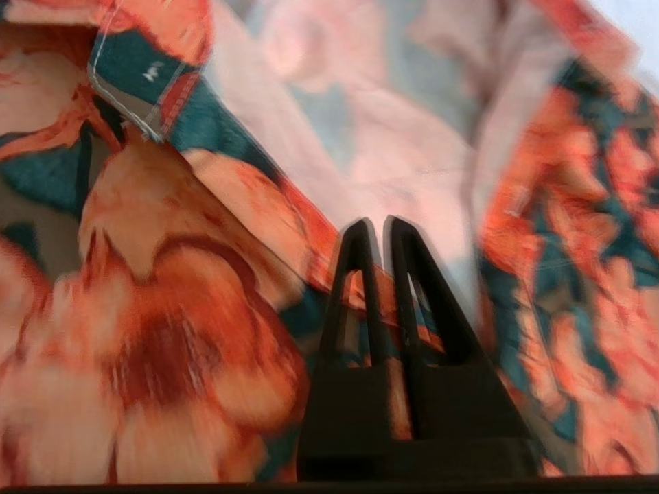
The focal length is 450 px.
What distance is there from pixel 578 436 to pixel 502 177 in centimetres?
14.7

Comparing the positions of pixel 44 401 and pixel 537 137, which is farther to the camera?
pixel 537 137

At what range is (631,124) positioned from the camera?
330 mm

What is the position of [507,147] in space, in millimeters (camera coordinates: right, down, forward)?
(97, -54, 240)

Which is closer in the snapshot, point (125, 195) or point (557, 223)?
point (125, 195)

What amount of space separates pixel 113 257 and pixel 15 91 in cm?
6.1

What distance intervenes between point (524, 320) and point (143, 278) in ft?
0.628

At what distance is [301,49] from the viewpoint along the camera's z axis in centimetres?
21.8

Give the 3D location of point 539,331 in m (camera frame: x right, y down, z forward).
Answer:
(0.117, 0.047, 0.243)

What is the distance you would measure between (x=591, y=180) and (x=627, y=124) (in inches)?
3.65

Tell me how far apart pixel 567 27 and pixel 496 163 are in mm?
73

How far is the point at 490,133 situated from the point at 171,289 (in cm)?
18.6

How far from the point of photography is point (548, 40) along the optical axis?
225 millimetres

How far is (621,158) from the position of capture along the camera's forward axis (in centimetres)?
31.7

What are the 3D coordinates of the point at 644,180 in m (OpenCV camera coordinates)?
(0.237, -0.050, 0.327)

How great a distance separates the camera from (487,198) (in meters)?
0.240

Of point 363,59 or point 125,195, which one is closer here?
point 125,195

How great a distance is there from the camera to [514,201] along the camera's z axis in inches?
9.45

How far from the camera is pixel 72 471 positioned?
0.448ft

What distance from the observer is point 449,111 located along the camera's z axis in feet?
0.839

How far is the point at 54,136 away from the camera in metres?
0.149
